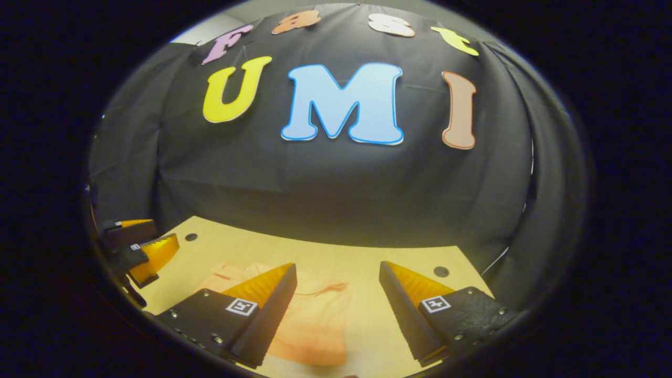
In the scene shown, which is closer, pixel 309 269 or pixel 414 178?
pixel 309 269

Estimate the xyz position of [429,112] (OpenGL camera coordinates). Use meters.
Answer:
(0.283, 0.284, -0.402)

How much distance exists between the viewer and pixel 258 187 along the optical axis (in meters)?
0.516

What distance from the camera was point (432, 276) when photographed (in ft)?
1.242

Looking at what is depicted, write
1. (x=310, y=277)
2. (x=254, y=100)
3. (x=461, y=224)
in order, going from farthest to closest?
(x=461, y=224) > (x=254, y=100) > (x=310, y=277)

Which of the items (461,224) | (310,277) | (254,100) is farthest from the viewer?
(461,224)

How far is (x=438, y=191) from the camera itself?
47.7 cm

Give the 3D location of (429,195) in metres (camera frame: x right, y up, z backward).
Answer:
(0.297, -0.007, -0.484)

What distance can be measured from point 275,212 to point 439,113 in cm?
65.4

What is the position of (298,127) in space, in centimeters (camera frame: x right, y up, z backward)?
(-11.4, 22.2, -45.7)

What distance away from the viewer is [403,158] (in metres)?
0.458

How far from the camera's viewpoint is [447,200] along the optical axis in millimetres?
483

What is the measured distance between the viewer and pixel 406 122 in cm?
42.3

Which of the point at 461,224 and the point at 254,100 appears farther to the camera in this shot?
the point at 461,224

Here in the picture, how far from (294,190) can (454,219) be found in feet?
1.886

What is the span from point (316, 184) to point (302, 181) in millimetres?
44

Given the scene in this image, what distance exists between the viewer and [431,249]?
0.510 m

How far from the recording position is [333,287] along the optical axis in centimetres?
35.9

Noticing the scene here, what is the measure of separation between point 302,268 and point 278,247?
126mm

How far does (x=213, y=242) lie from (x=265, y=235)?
206 millimetres

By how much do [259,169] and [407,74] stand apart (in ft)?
1.964

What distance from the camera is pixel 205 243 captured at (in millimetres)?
429

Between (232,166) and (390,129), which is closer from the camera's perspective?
(390,129)
